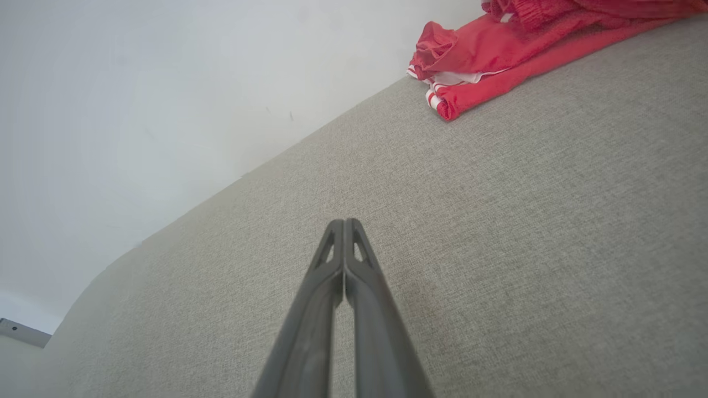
- Work out how far the spot at pixel (x=82, y=230) is from the camera's viewpoint. Answer in millimetres.
- 665 millimetres, roughly.
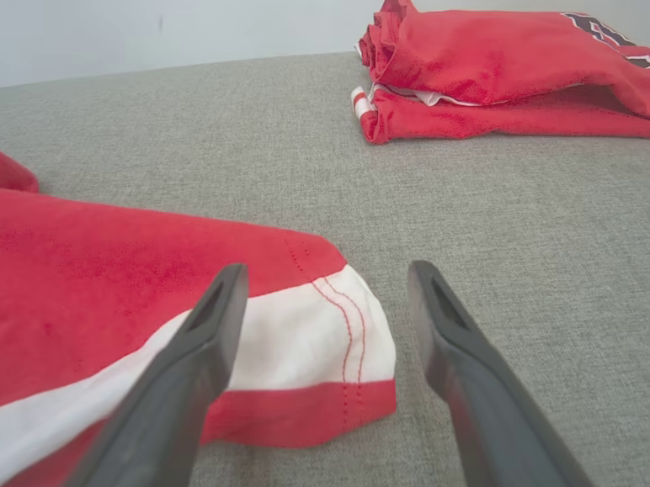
- Work out how far the spot at pixel (x=376, y=24) is from the camera's viewpoint. Answer in millimetres.
- 304 millimetres, roughly.
